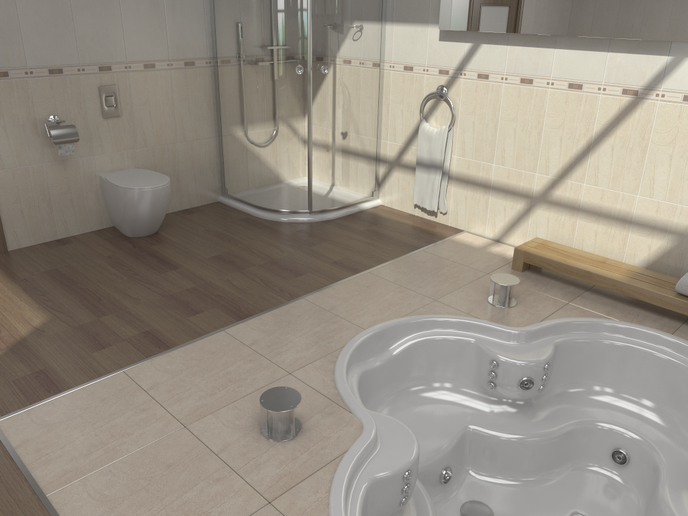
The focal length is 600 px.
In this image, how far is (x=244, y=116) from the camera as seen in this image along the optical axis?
4186mm

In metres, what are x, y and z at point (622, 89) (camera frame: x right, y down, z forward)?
(1.48, -0.90, 3.17)

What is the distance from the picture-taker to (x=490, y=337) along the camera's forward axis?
114 inches

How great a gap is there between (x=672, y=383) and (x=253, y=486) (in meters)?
2.03

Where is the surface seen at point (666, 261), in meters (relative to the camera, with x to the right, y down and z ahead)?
(1.75, 0.02, 3.24)

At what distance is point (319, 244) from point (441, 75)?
1.39 metres

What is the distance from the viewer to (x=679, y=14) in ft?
9.25

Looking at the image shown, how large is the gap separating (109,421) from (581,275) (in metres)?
2.45

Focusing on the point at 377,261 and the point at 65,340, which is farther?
the point at 377,261

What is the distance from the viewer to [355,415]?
2.25 meters

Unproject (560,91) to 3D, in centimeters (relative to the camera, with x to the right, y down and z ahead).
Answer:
(124, -95, 341)

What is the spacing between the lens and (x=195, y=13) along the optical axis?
4073 millimetres

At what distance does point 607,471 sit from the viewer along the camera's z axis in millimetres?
2884

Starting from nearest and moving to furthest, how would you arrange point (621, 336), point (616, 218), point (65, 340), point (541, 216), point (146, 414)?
point (146, 414)
point (65, 340)
point (621, 336)
point (616, 218)
point (541, 216)

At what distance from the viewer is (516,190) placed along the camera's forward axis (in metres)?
3.78

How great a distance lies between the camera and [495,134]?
378cm

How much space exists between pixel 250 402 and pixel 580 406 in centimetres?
168

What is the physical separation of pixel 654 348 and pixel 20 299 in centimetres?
317

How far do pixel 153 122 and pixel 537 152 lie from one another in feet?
8.34

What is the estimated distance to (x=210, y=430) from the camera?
217cm

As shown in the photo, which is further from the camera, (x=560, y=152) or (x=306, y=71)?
(x=306, y=71)

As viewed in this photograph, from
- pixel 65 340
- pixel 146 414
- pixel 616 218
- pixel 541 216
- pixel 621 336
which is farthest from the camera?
pixel 541 216

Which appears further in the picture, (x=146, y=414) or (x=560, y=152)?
(x=560, y=152)
